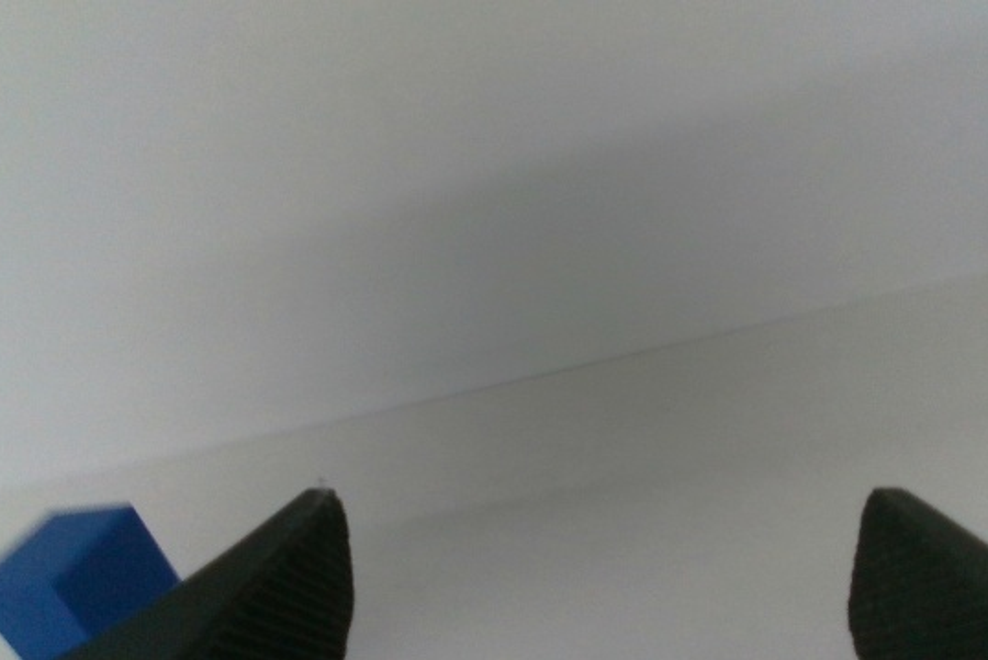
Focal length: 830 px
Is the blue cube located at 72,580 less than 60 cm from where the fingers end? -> Yep
